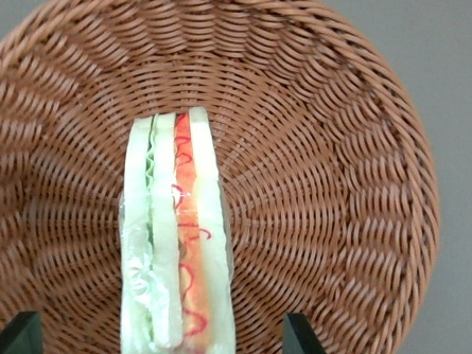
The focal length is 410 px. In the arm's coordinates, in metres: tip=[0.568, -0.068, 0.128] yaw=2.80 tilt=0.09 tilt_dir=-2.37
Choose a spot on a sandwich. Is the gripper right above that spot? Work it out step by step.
Sandwich: pixel (175, 262)
Going straight down, the gripper lands at: (166, 308)
Offset right in the picture ≈ 0.004 m
Offset up in the picture ≈ 0.016 m
Picture right, in the arm's axes = (cos(yaw), sin(yaw)) = (cos(2.80), sin(2.80)) = (-0.942, 0.335)
Picture up, in the arm's axes = (-sin(yaw), cos(yaw)) = (-0.335, -0.942)
Move = offset right * picture right + offset up * picture up = 0.004 * (-0.942, 0.335) + 0.016 * (-0.335, -0.942) = (-0.009, -0.014) m
Target = tip + move = (0.568, -0.068) + (-0.009, -0.014) = (0.559, -0.082) m
Length of the move = sqrt((-0.009)^2 + (-0.014)^2) = 0.017 m
Lined up (within 0.02 m)? 0.017 < 0.02, so yes
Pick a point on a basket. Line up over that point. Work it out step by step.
Basket: pixel (320, 140)
Going straight down, the gripper lands at: (166, 308)
Offset right in the picture ≈ 0.102 m
Offset up in the picture ≈ 0.074 m
Picture right, in the arm's axes = (cos(yaw), sin(yaw)) = (cos(2.80), sin(2.80)) = (-0.942, 0.335)
Picture up, in the arm's axes = (-sin(yaw), cos(yaw)) = (-0.335, -0.942)
Move = offset right * picture right + offset up * picture up = 0.102 * (-0.942, 0.335) + 0.074 * (-0.335, -0.942) = (-0.121, -0.036) m
Target = tip + move = (0.568, -0.068) + (-0.121, -0.036) = (0.447, -0.104) m
Length of the move = sqrt((-0.121)^2 + (-0.036)^2) = 0.126 m
Lined up already (within 0.02 m)? 0.126 >= 0.02, so no
